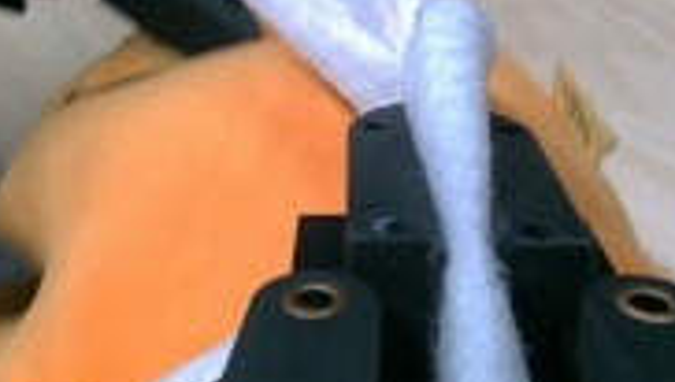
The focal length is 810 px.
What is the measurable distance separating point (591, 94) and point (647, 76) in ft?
0.06

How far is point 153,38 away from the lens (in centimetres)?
17.8

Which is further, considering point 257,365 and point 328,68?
point 328,68

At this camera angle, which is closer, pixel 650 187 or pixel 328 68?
pixel 328 68

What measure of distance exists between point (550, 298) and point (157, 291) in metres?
0.05

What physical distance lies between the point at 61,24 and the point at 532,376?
31.0cm

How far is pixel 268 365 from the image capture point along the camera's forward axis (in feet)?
0.21

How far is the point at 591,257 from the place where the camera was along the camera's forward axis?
3.04 inches

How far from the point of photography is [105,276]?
4.35 inches

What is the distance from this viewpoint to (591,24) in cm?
25.8

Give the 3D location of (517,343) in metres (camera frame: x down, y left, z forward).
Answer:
(0.014, -0.017, 0.079)

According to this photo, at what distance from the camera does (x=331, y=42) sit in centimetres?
12.8

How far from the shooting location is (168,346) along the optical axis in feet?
0.34

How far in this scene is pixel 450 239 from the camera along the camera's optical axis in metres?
0.09

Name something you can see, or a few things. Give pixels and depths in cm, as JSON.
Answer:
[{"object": "plush", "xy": [179, 205], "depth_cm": 11.8}, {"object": "white wipe", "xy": [454, 87], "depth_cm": 9.6}]

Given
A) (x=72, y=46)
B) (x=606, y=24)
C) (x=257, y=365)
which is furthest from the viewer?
(x=72, y=46)

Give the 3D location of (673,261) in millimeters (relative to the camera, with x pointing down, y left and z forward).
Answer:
(17, -81, 195)

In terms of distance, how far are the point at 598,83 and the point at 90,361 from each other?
18.3 centimetres
